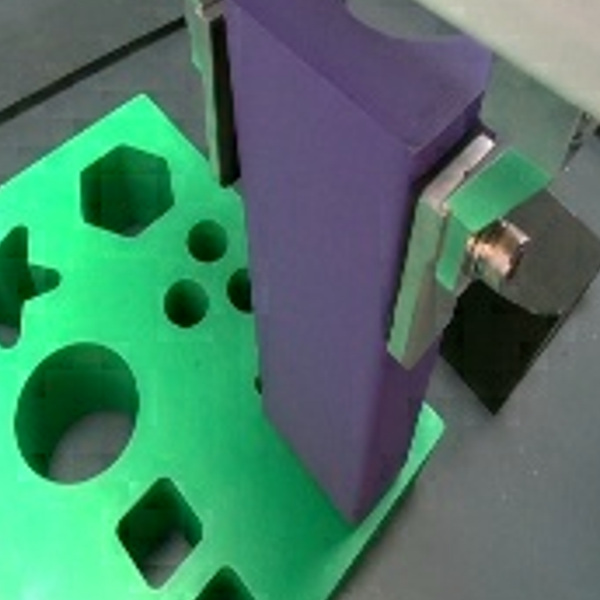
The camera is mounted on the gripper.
Estimate the distance that separates the point at <416, 388> and the point at <259, 350>. Report lengths in cm. Leave out the unit.
6.2

What distance is the point at <259, 350> from the camera at? Report lengths in cm. Leave out the unit.
21.3

From this vantage point, how far off is the point at <545, 8>? Report lengths in cm. Leave out the unit.
6.6

What's the camera depth reading for the point at <416, 388>? Report lengths in cm. Leave out the unit.
18.7

Figure out the depth difference between the point at <137, 148> and the closer point at <242, 500>
Report lengths in cm. Leave out the unit.
8.5

Please report the distance between the lens and the point at <392, 441>. Report lengths in cm. Leave out the unit.
19.8

